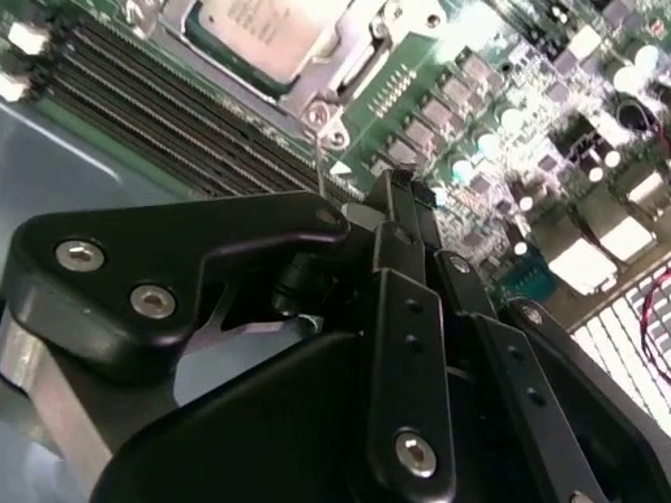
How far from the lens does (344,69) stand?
0.592 ft

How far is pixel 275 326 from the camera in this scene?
4.50 inches

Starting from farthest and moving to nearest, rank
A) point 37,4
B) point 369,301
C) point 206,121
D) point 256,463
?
point 206,121 > point 37,4 > point 369,301 > point 256,463

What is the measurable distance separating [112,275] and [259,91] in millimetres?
131

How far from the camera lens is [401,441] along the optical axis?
2.63 inches

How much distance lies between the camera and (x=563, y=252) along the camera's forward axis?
19.3 centimetres

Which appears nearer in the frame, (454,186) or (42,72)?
(42,72)

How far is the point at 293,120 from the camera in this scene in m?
0.197

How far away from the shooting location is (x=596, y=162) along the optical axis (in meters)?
0.191

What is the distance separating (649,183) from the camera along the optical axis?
0.188 m

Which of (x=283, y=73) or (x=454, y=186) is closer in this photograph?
(x=283, y=73)

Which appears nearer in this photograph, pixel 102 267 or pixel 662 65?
pixel 102 267

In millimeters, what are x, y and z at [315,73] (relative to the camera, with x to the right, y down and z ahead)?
(-7, -63, 181)

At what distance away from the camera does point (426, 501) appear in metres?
0.061

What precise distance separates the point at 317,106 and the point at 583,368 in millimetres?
128

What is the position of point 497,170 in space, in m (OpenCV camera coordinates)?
(0.065, -0.033, 0.205)

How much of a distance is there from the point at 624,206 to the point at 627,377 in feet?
0.207

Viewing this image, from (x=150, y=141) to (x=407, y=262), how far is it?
0.135 metres

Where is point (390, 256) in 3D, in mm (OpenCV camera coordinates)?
(12, 1, 114)

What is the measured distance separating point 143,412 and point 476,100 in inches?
6.33

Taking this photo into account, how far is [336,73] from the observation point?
0.181 metres

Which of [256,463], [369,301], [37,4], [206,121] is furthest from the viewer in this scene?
[206,121]

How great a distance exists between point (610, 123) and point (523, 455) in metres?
0.162
